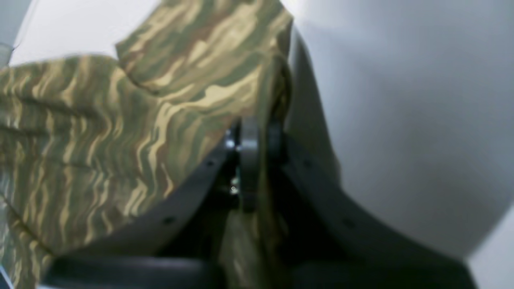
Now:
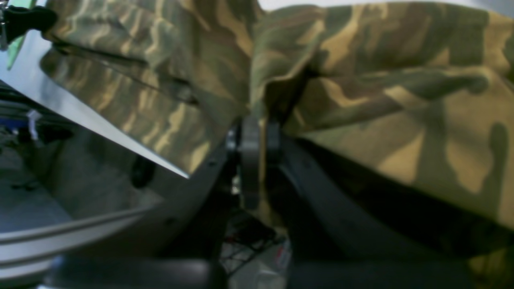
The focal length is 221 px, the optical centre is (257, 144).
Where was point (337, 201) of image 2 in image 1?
on the gripper
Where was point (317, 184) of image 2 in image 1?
on the gripper
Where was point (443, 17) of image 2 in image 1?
out of view
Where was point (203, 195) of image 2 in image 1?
on the gripper
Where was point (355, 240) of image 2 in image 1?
on the gripper
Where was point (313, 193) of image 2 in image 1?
on the gripper
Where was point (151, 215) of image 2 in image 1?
on the gripper
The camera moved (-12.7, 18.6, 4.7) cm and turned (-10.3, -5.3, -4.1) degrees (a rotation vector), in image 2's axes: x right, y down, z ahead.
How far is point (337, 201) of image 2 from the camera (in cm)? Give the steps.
In image 1: it moves with the camera, so can't triangulate
Depth by eye ≈ 6.5 cm
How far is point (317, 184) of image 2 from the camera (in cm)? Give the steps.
In image 1: it moves with the camera, so can't triangulate
Depth by eye ≈ 7.2 cm
